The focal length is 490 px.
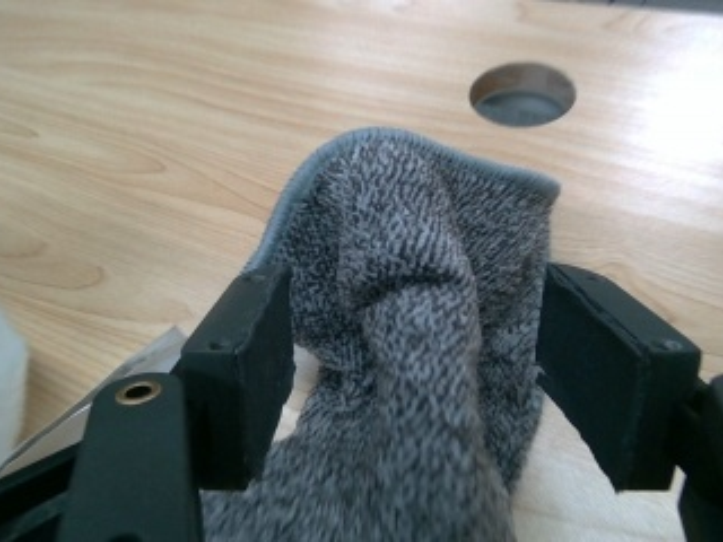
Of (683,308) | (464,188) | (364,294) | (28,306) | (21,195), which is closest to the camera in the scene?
(364,294)

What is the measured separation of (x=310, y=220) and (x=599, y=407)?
0.263 feet

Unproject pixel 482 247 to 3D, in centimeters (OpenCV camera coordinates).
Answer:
(3.6, -0.7, 14.3)

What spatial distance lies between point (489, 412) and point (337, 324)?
53mm

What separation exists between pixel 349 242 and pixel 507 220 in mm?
49

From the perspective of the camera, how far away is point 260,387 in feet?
0.26

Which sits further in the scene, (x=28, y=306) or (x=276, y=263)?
(x=28, y=306)

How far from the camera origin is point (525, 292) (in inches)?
6.14

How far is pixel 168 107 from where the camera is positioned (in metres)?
0.28

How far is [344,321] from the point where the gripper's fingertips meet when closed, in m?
0.03

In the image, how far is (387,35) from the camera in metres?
0.28

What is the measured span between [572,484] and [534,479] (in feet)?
0.04

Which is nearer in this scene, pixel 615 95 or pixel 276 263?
pixel 276 263

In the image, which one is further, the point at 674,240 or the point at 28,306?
the point at 28,306

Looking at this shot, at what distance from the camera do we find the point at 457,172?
139 millimetres

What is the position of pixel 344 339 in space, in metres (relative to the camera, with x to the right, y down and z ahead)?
(-0.005, 0.019, 0.138)

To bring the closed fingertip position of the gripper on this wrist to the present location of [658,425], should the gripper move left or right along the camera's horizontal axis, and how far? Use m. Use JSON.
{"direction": "right", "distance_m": 0.031}

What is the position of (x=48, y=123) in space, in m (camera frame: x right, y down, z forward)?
(-0.182, -0.086, 0.290)

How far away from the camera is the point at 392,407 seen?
90 mm

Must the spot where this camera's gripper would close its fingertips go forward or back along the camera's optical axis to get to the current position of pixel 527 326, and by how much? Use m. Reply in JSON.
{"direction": "forward", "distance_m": 0.042}

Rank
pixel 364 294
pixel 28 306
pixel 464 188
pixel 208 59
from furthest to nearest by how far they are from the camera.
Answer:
pixel 208 59
pixel 28 306
pixel 464 188
pixel 364 294

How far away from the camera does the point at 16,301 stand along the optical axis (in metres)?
0.21

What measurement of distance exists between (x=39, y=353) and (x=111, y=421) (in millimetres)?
167

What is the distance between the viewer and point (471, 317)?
0.10 m

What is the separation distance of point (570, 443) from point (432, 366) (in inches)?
3.15

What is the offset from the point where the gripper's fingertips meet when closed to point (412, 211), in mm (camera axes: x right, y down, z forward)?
(0, -21, 9)

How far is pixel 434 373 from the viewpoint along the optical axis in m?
0.09
